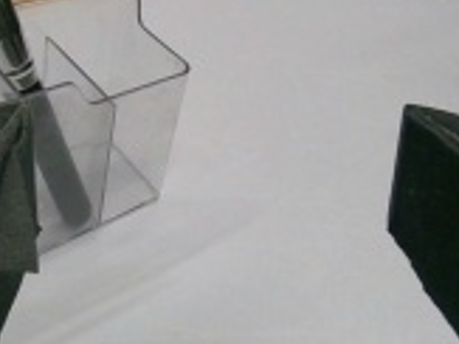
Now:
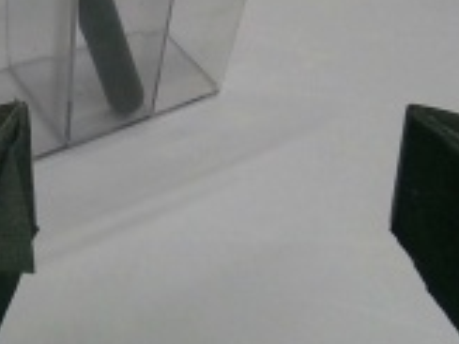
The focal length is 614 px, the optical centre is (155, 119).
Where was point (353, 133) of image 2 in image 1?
[276, 229]
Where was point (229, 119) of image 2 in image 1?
[168, 223]
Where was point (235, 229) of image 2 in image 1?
[172, 328]
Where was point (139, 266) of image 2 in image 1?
out of view
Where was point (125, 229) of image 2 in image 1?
[77, 335]
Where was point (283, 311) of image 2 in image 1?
out of view
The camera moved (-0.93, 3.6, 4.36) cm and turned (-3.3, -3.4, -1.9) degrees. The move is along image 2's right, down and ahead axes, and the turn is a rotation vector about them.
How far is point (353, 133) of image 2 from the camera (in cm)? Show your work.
Same point in image 1: (276, 229)
Lens distortion: small
With the camera's turn undone = (276, 229) rotated by (3.3, 3.4, 1.9) degrees = (310, 199)
Disparity in y = 199 - 133 = 66 px
Pixels from centre = 199 - 119 = 80 px
Depth = (focal length * move down - pixels from centre * move ahead) / disparity = (614 * 3.6 - 80 * 4.36) / 66 = (2210.4 - 348.8) / 66 = 1861.6 / 66 = 28.2 cm
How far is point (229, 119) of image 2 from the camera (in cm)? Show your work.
Same point in image 1: (168, 223)
Lens distortion: small
With the camera's turn undone = (168, 223) rotated by (3.3, 3.4, 1.9) degrees = (201, 188)
Disparity in y = 188 - 119 = 69 px
Pixels from centre = 188 - 119 = 69 px
Depth = (focal length * move down - pixels from centre * move ahead) / disparity = (614 * 3.6 - 69 * 4.36) / 69 = (2210.4 - 300.84) / 69 = 1909.56 / 69 = 27.7 cm
